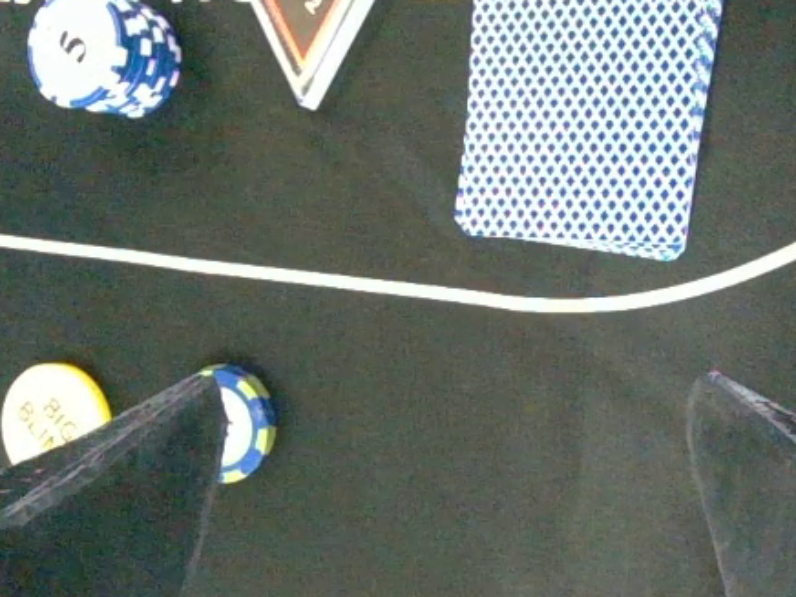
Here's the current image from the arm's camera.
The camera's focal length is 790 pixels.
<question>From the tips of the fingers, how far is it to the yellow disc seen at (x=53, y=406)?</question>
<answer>8.5 inches</answer>
